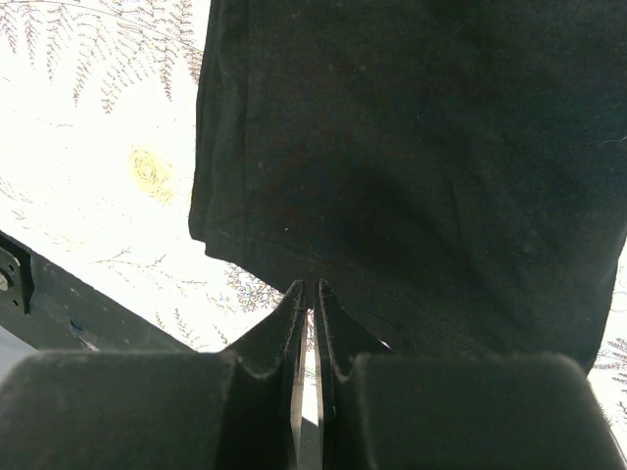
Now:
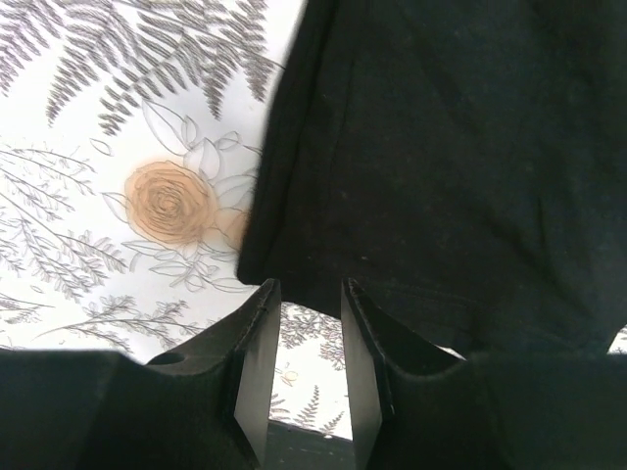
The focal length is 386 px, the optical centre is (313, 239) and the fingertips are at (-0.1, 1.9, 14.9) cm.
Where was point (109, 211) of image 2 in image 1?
[113, 172]
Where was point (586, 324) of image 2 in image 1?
[523, 342]
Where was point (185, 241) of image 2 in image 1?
[161, 203]
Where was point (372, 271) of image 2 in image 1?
[295, 243]
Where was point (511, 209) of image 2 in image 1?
[423, 193]
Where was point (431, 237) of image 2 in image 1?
[347, 216]
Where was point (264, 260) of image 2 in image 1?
[204, 220]
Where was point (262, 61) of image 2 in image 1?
[195, 52]
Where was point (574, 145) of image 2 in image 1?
[478, 121]
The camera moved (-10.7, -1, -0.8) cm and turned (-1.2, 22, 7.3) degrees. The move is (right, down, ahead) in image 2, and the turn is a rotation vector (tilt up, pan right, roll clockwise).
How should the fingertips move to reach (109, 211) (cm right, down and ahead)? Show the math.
Same point in image 1: (113, 172)
Lens distortion: small
Without the rotation = (113, 172) rotated by (1.2, -22, -7.3) degrees = (-150, 185)
Shift in x = -150 - 109 = -259 px
Pixels from centre = -150 - 313 = -463 px
Depth = (focal length · move right - pixels from centre · move ahead) / shift = (386 · (-10.7) - (-463) · (-0.8)) / (-259) = (-4130.2 - 370.4) / (-259) = -4500.6 / (-259) = 17.4 cm
Right of the camera = (x - centre x) · depth / focal length = (109 - 313) · 17.4 / 386 = -9.2 cm
Down from the camera = (y - centre y) · depth / focal length = (211 - 239) · 17.4 / 386 = -1.3 cm
Offset = (right, down, depth) - fingertips = (-9.2, -1.3, 17.4) - (-0.1, 1.9, 14.9) = (-9.1, -3.2, 2.5) cm
If I closed now, would that point be between the fingertips? no
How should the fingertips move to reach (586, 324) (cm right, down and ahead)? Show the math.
Same point in image 1: (523, 342)
Lens distortion: small
Without the rotation = (523, 342) rotated by (1.2, -22, -7.3) degrees = (366, 306)
Shift in x = 366 - 586 = -220 px
Pixels from centre = 366 - 313 = 53 px
Depth = (focal length · move right - pixels from centre · move ahead) / shift = (386 · (-10.7) - 53 · (-0.8)) / (-220) = (-4130.2 - (-42.4)) / (-220) = -4087.8 / (-220) = 18.6 cm
Right of the camera ≈ 13.3 cm
Down from the camera ≈ 4.2 cm
Offset = (right, down, depth) - fingertips = (13.3, 4.2, 18.6) - (-0.1, 1.9, 14.9) = (13.4, 2.3, 3.7) cm
If I closed now, would that point be between the fingertips? no
